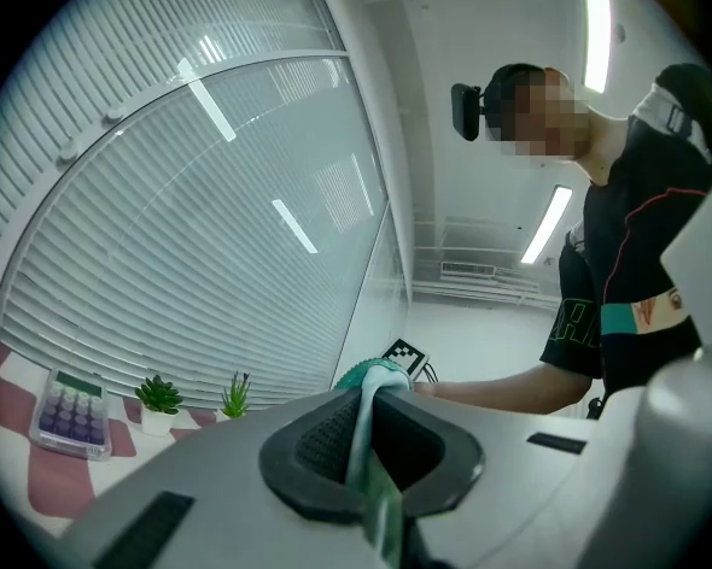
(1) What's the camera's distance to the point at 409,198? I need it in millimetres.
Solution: 2237 millimetres
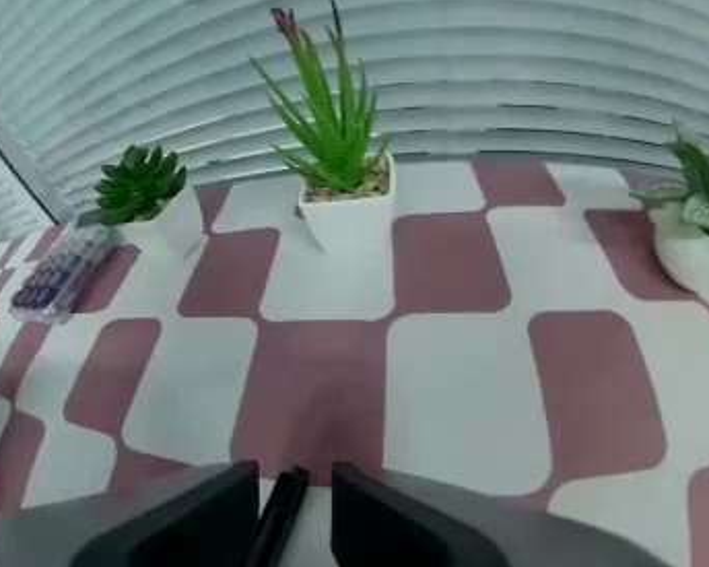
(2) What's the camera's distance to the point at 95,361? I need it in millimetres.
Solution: 163 millimetres
